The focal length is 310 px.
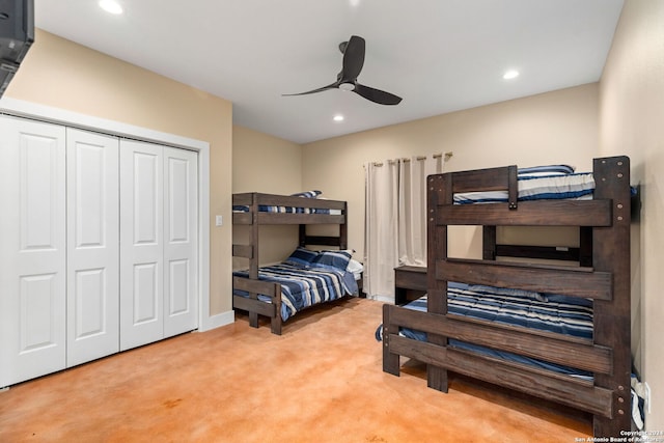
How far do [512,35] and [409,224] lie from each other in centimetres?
237

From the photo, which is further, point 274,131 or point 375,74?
point 274,131

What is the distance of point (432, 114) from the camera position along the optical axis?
12.8 feet

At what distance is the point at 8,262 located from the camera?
210cm

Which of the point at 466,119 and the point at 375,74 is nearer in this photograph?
the point at 375,74

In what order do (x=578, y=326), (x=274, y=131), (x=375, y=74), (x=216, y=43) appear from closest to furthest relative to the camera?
(x=578, y=326) < (x=216, y=43) < (x=375, y=74) < (x=274, y=131)

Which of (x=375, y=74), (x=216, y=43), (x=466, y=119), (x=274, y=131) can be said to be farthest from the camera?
(x=274, y=131)

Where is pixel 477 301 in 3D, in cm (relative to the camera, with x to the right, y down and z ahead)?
(114, 62, 240)

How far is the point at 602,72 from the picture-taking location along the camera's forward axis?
8.96 ft

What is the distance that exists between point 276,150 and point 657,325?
452cm

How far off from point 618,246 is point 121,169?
137 inches

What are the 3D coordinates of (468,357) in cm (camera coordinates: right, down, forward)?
(85, 85, 192)

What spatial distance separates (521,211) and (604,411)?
1.06 m

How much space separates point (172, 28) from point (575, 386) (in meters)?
3.31

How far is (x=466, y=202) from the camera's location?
200 cm

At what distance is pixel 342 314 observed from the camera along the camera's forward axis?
3727mm

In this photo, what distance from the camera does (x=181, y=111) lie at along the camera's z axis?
3.02 metres

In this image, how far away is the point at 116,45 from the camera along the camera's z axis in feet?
7.79

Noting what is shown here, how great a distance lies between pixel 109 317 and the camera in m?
2.58

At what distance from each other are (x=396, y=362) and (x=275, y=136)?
148 inches

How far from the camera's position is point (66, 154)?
2355 millimetres

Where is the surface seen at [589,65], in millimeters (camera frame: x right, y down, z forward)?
(2222, -1341, 2650)

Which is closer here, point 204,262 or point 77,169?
point 77,169
